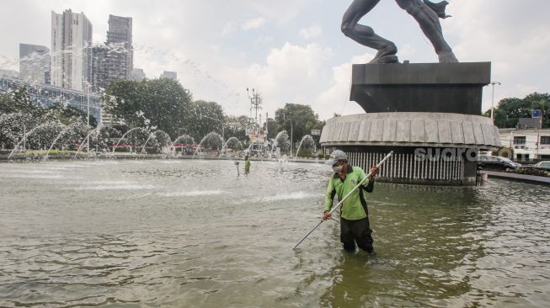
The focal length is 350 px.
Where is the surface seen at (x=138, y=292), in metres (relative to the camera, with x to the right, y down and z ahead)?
(-1.44, 1.46, 3.66)

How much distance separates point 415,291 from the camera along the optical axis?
3811 millimetres

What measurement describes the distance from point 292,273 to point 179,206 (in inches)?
203

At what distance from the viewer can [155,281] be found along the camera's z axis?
156 inches

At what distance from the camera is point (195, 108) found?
65250 mm

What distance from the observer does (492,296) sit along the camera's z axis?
12.1 feet

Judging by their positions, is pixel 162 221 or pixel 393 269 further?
pixel 162 221

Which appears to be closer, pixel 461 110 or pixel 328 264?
pixel 328 264

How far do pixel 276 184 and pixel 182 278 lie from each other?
10.2 m

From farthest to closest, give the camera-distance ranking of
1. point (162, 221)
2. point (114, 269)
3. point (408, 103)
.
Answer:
point (408, 103) > point (162, 221) > point (114, 269)

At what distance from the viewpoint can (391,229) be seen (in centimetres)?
664

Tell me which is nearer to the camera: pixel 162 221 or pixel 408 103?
pixel 162 221

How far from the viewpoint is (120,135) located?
56656 mm

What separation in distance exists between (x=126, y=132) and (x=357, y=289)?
5493 centimetres

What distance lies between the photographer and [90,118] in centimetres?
7475

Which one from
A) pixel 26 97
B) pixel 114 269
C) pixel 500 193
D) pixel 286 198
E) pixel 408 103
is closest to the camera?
pixel 114 269

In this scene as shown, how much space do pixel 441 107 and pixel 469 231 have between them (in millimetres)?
9352

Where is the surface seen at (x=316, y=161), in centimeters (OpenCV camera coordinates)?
(537, 104, 4509)

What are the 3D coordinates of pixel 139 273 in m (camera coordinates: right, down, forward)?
(-1.64, 1.45, 4.19)

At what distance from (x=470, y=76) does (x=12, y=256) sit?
1509 centimetres

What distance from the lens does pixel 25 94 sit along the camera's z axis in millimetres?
45219

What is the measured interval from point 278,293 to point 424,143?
10335mm

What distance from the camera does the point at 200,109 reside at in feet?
217
